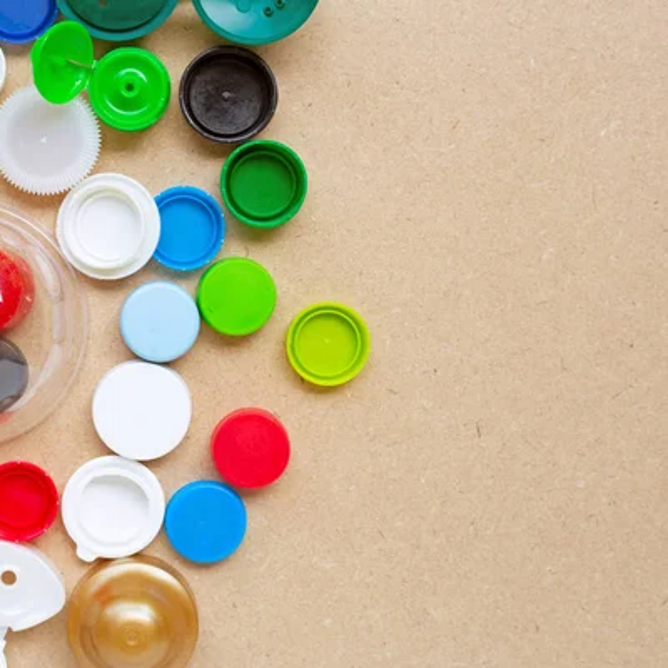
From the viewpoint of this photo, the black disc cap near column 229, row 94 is 518mm away.
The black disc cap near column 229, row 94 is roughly 36mm across.
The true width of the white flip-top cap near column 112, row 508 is 37mm.
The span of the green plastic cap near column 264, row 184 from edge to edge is 32mm.
